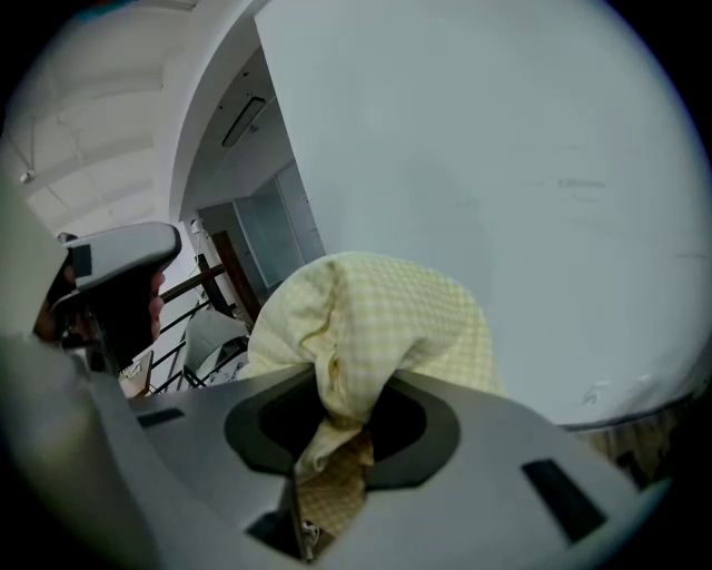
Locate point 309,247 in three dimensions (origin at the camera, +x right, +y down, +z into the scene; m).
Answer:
(-0.775, -0.766, 3.370)

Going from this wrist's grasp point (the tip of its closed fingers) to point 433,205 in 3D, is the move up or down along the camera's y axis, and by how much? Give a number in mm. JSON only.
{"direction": "up", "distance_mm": 227}

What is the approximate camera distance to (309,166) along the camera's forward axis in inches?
17.08

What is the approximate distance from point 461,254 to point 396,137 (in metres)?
0.299

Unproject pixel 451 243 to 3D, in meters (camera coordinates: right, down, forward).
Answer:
(0.234, -0.094, 0.340)

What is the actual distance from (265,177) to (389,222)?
3745mm

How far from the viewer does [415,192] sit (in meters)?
0.332

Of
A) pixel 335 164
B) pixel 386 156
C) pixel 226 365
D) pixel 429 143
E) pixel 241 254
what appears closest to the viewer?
pixel 429 143

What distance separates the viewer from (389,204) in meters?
0.376

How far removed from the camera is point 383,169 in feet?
1.130

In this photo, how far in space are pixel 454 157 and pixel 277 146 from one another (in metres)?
3.464

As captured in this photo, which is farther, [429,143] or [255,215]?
[255,215]

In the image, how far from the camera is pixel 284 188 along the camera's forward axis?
297.3cm

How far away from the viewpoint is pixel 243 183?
10.513 feet

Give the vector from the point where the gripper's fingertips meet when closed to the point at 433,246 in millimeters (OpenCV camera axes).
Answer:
(209, -143, 260)

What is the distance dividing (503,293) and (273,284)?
460.4 cm

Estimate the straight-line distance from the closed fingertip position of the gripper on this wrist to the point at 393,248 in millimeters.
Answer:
373

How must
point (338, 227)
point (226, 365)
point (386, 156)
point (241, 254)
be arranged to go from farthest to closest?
point (241, 254) → point (226, 365) → point (338, 227) → point (386, 156)

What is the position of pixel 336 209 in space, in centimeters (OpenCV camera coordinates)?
(-3.2, -21.6, 46.0)

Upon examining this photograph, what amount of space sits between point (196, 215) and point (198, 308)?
9.913ft

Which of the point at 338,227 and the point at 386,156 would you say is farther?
the point at 338,227

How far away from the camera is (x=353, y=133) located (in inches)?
12.99

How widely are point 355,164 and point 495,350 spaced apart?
2.075 feet

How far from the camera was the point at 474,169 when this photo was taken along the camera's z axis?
0.247 meters

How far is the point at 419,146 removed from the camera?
280mm

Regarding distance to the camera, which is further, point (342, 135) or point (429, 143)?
point (342, 135)

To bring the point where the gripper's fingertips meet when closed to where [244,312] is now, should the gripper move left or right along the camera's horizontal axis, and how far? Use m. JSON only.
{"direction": "left", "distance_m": 0.968}
